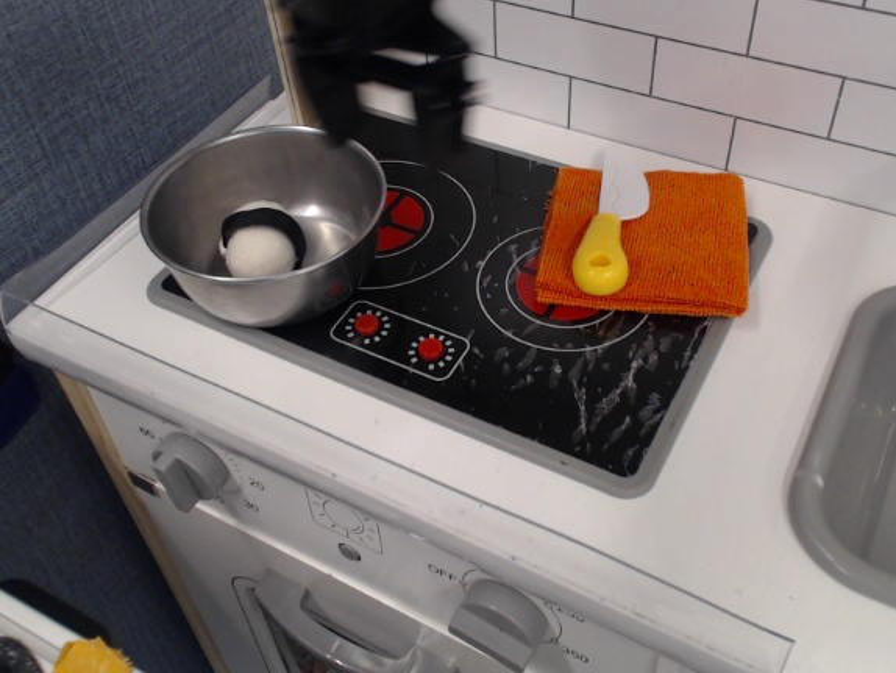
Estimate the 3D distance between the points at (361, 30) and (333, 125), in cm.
6.9
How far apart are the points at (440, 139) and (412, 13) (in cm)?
5.4
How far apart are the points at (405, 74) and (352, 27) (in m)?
0.029
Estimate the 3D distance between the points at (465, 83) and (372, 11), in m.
0.047
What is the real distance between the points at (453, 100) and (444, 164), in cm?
3.4
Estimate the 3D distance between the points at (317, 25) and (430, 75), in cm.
5.6
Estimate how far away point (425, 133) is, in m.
0.406
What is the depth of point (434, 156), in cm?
41.5
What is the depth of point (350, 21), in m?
0.389
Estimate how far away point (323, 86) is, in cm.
43.3
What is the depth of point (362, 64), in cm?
41.4
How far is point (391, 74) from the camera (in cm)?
40.7
